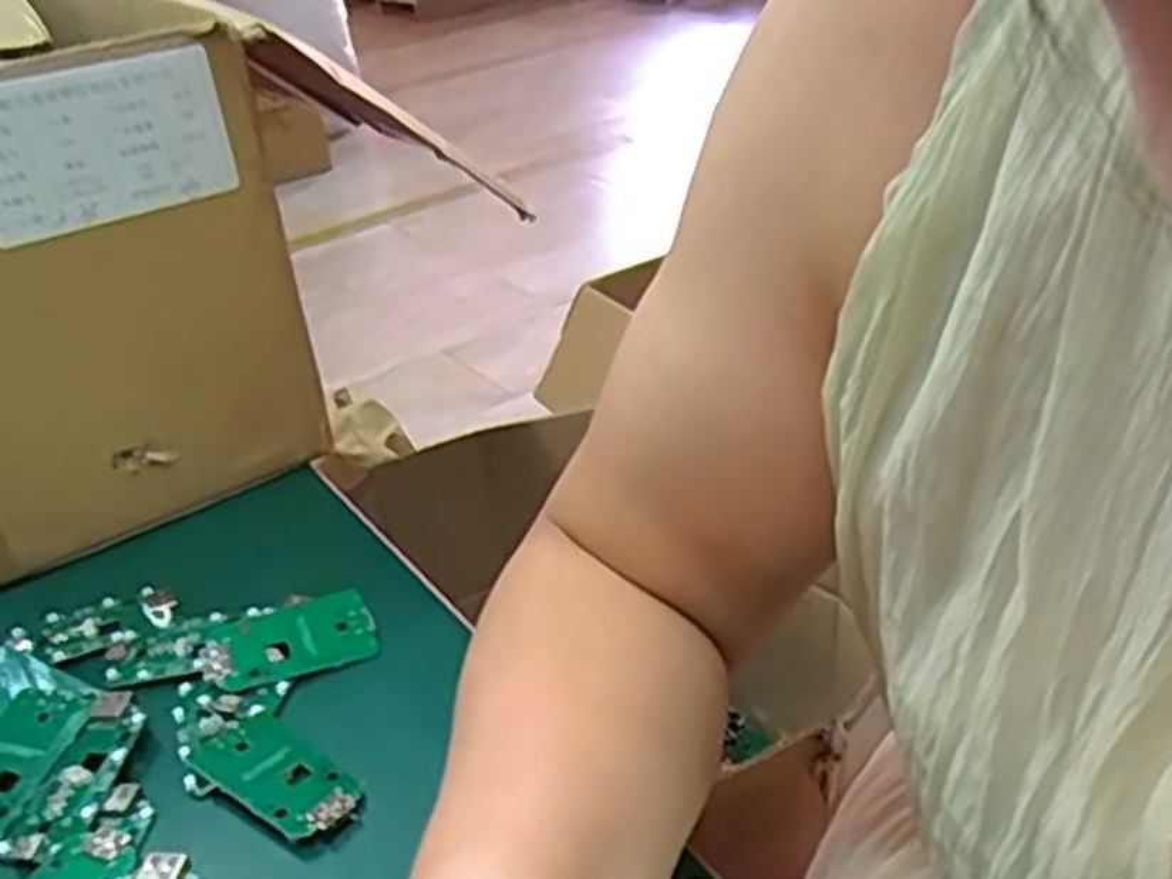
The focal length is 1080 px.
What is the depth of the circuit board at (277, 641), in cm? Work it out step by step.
Endpoints: (199, 666), (374, 620)
True span ≈ 6.9 cm
Apparent span = √((374 - 199)² + (666 - 620)²) = 181 px
Distance = focal length × true span / apparent span = 1080 × 6.9 / 181 = 41.2 cm
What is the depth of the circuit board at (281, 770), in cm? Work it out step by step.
Endpoints: (202, 728), (338, 826)
True span ≈ 5.7 cm
Apparent span = √((338 - 202)² + (826 - 728)²) = 168 px
Distance = focal length × true span / apparent span = 1080 × 5.7 / 168 = 36.6 cm
